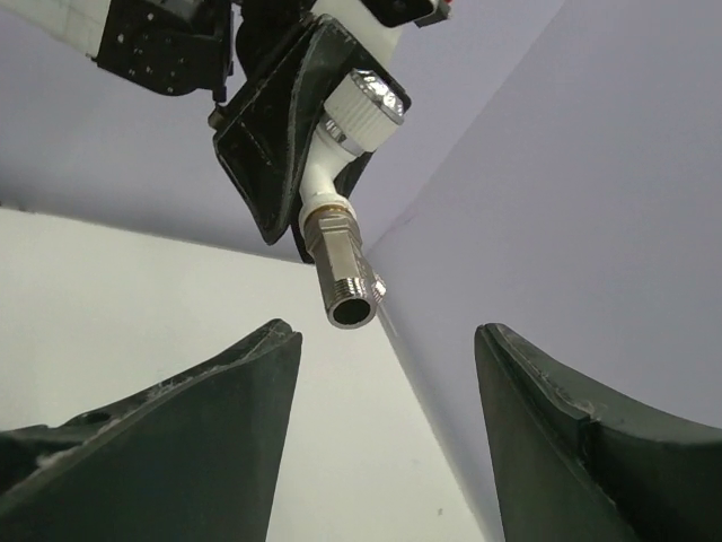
Is point (319, 324) at less than 30 inches from the camera? No
Taking depth into account, what's the distance between point (351, 79) and the fitting at (344, 276)? Reply in plain English. I get 4.4 inches.
Distance of the fitting at (344, 276) from the lens? Reply in plain English. It's about 7.4 inches away.
Point (243, 471) — depth? Reply in plain English. Its depth is about 3.9 inches.
How far away does point (581, 180) sit from the point where this was shot? Reply in plain English. Roughly 29.4 inches.
